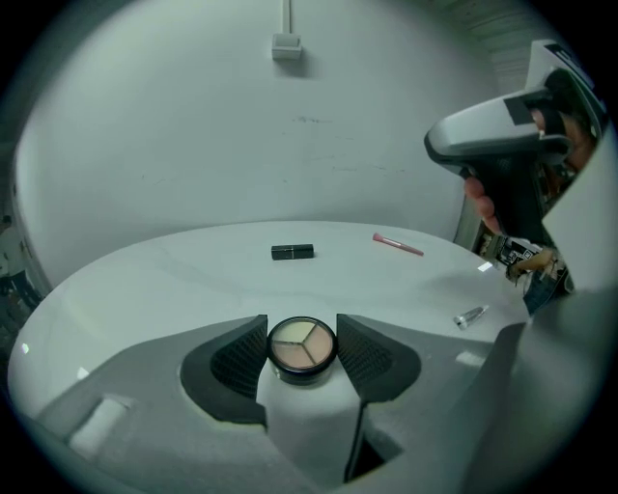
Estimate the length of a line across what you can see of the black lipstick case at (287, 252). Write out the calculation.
Actual span ≈ 7.2 cm
Edge pixels: (271, 253), (313, 251)
Span in pixels = sqrt((313 - 271)^2 + (253 - 251)^2) = 42 px
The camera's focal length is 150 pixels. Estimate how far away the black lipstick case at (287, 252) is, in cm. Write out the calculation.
Depth = focal length * actual span / span in pixels = 150 * 7.2 / 42 = 25.7 cm
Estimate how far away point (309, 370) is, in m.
0.076
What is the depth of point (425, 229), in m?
0.617
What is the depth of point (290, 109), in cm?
34.0
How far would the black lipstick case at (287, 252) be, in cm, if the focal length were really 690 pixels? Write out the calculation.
Depth = focal length * actual span / span in pixels = 690 * 7.2 / 42 = 118.3 cm
